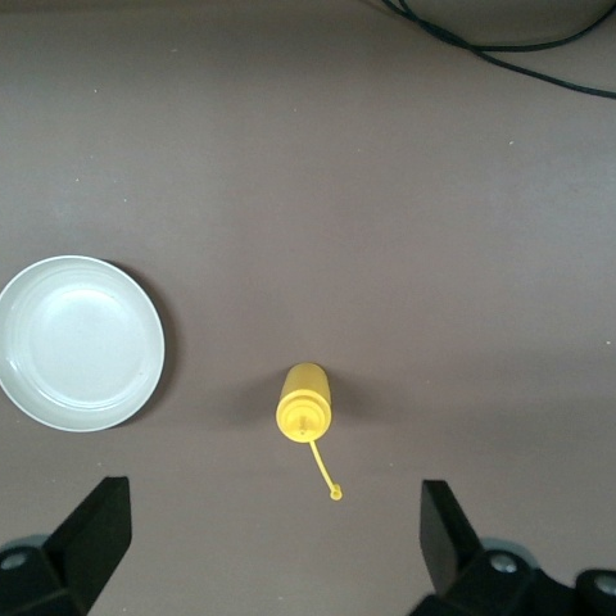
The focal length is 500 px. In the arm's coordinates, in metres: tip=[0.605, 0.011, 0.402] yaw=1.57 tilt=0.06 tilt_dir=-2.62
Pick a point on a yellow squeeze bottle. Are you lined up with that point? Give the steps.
Yellow squeeze bottle: at (304, 407)
Where the gripper would land: (310, 341)
Gap right in the picture ≈ -0.002 m
Gap up in the picture ≈ -0.040 m
Picture right, in the arm's axes = (cos(yaw), sin(yaw)) = (cos(1.57), sin(1.57)) = (0.001, 1.000)
Picture up, in the arm's axes = (-sin(yaw), cos(yaw)) = (-1.000, 0.001)
Move = gap right × picture right + gap up × picture up = -0.002 × (0.001, 1.000) + (-0.040) × (-1.000, 0.001) = (0.040, -0.002) m
Target = tip + move = (0.605, 0.011) + (0.040, -0.002) = (0.645, 0.009) m
Length of the move = √(0.040² + (-0.002)²) = 0.040 m
Lined up (within 0.02 m)? 0.040 ≥ 0.02, so no
